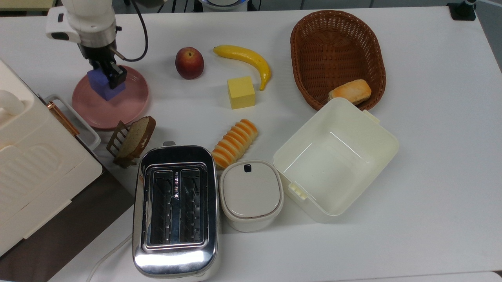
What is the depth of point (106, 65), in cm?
77.9
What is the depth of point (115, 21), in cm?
69.0
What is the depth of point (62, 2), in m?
0.605
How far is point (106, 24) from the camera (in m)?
0.662
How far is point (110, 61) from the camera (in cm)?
76.8
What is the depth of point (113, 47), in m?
0.744
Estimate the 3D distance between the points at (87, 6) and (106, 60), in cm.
17.0
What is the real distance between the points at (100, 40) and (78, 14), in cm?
7.5
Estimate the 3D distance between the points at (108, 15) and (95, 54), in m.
0.104
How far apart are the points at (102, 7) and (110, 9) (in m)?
0.034
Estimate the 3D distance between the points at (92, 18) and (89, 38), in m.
0.055
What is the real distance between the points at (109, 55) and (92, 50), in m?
0.039
